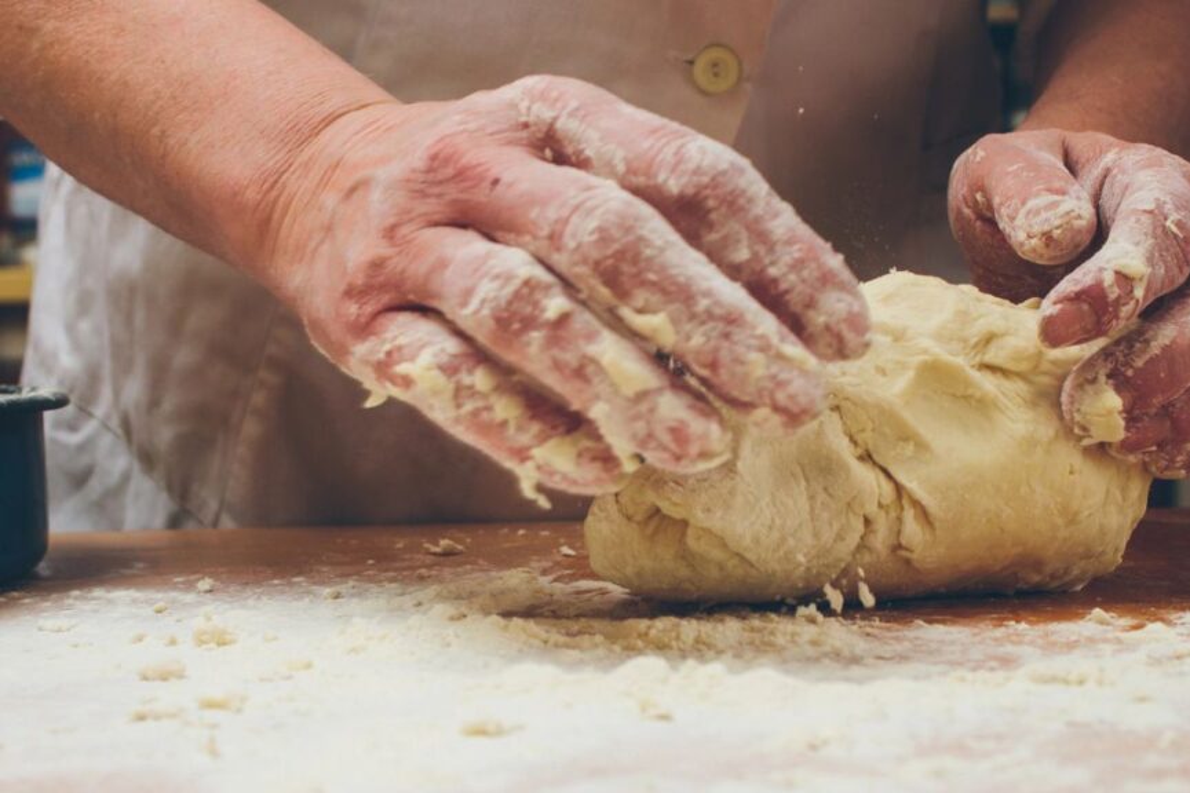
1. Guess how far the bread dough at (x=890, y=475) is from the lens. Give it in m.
Depth: 0.658 m.
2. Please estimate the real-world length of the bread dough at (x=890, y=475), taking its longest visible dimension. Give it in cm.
around 16.3 cm
